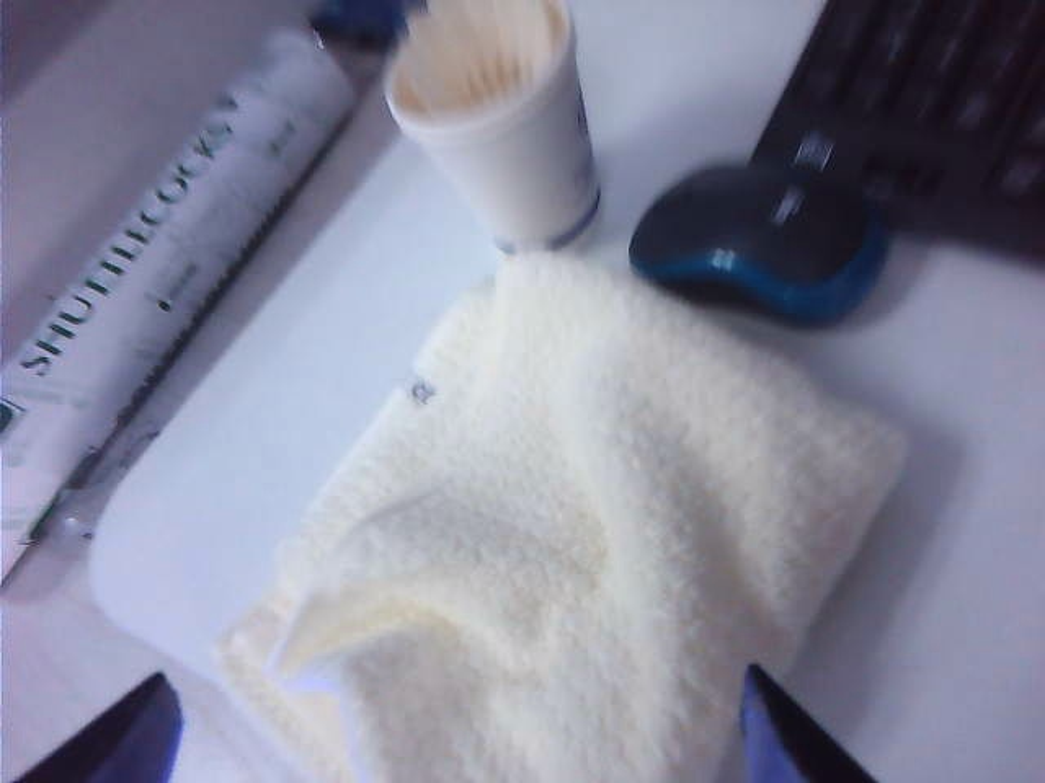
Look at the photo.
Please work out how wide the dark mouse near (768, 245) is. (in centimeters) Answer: Approximately 5.7cm.
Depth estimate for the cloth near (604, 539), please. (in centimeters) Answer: Roughly 22.0cm.
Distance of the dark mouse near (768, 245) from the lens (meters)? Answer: 0.267m, roughly.
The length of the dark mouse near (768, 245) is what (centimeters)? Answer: Roughly 9.0cm.
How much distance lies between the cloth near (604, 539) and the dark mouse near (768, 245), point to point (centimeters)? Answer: ~12.4cm
